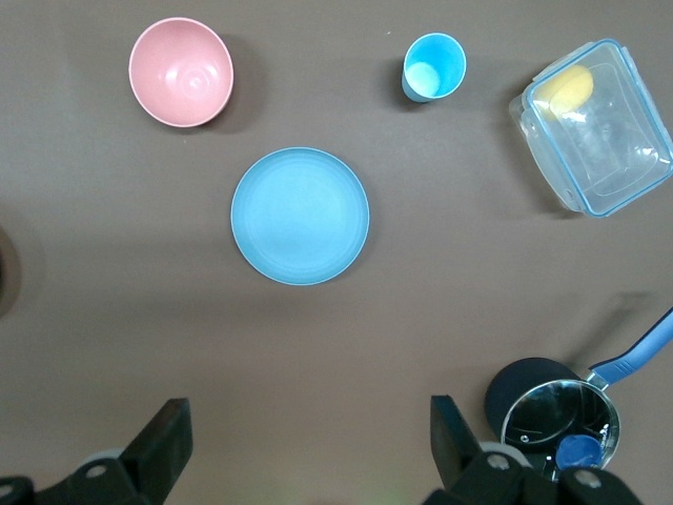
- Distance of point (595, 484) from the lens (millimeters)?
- 92 mm.
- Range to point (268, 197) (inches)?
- 23.9 in.
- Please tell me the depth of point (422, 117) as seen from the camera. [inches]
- 23.3 in.
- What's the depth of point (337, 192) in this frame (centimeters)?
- 60.7 cm.
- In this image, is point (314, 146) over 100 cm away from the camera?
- No.
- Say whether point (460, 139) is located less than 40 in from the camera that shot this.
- Yes.
